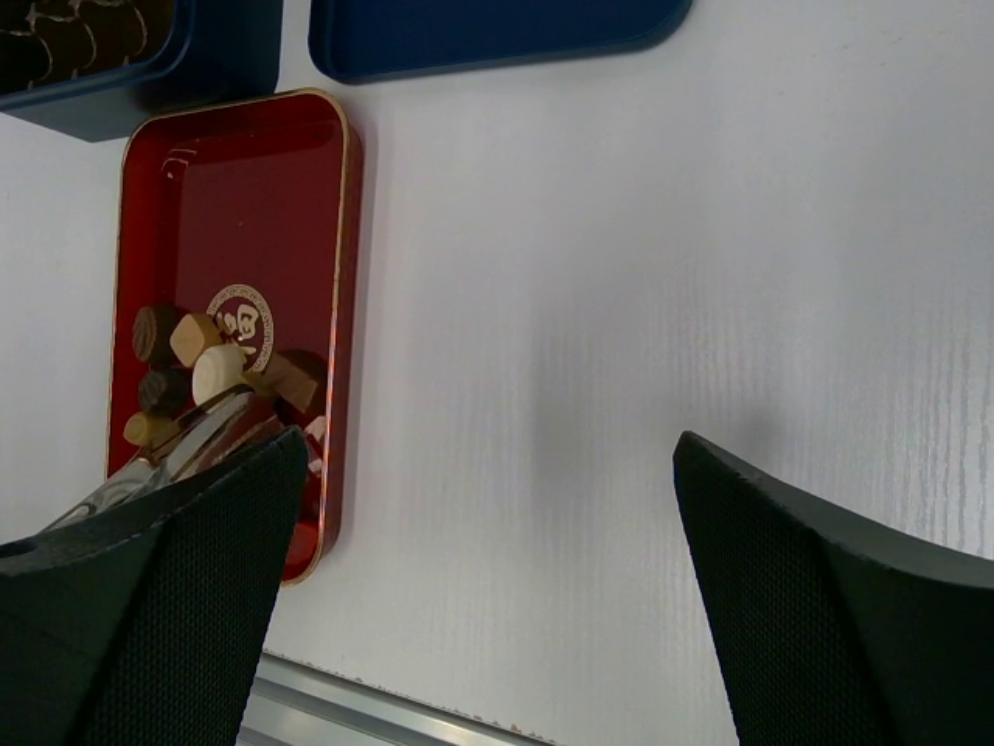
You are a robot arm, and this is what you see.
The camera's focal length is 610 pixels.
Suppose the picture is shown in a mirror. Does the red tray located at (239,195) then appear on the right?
yes

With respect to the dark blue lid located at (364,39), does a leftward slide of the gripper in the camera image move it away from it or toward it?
toward it

